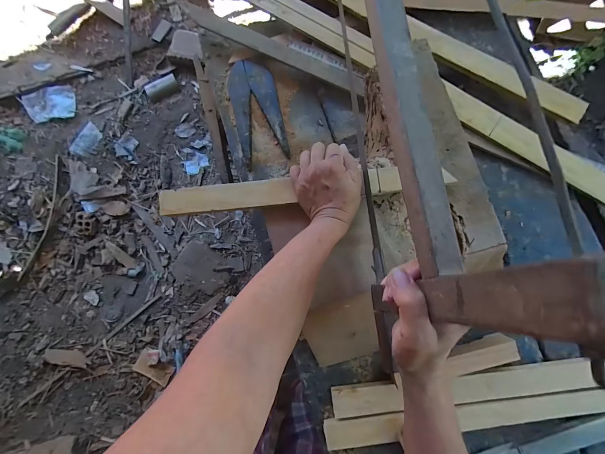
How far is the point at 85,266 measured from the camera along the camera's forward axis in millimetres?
1276

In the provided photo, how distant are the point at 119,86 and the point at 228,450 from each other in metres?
1.560

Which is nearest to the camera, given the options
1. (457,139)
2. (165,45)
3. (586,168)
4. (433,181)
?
(433,181)

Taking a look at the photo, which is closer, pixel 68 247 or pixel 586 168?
pixel 586 168

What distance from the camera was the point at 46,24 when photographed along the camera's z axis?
1.280 metres

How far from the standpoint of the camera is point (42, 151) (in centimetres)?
133.0

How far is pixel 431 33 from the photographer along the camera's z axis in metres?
0.577

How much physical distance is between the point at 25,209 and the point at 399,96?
5.604ft

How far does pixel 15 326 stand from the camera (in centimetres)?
128.3

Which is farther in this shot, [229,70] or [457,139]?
[229,70]

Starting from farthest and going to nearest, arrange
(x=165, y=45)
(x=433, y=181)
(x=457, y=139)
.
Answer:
(x=165, y=45) → (x=457, y=139) → (x=433, y=181)

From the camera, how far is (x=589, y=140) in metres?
1.216

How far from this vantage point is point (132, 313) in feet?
4.042

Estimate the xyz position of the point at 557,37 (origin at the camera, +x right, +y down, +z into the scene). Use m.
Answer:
(1.072, -0.799, 1.215)

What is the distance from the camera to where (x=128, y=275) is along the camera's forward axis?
4.123ft

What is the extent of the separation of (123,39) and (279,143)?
1.196m

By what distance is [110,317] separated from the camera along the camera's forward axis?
124.5 centimetres

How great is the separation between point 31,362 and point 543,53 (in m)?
2.562

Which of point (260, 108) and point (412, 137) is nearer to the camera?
point (412, 137)

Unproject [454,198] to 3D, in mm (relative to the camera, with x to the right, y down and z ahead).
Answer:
(219, -41, 418)

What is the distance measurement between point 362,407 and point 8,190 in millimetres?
1728

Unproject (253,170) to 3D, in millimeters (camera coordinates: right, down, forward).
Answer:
(-102, -118, 599)

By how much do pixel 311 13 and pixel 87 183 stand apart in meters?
1.217
